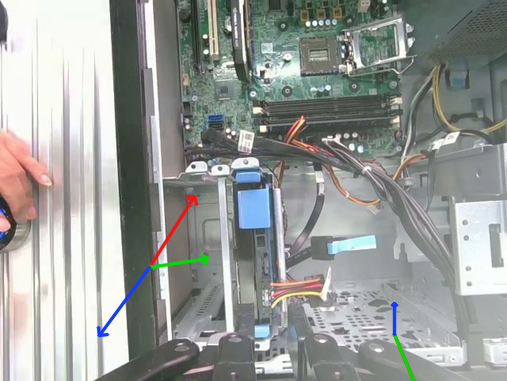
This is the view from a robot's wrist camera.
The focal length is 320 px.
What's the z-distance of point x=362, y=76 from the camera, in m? Depth: 0.349m.
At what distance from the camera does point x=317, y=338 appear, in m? About 0.112m from the camera.
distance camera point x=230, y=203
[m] Somewhere near 0.219m.
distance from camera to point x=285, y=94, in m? About 0.352m.
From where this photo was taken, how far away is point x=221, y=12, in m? Point x=221, y=12 sits about 0.350m away.
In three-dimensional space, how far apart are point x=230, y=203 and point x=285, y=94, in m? roughly 0.185m
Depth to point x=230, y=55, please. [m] That's 0.354m.
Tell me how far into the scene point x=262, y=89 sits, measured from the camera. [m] It's roughly 0.354m from the lens.
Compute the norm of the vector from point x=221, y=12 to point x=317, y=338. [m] I'd say 0.352m.
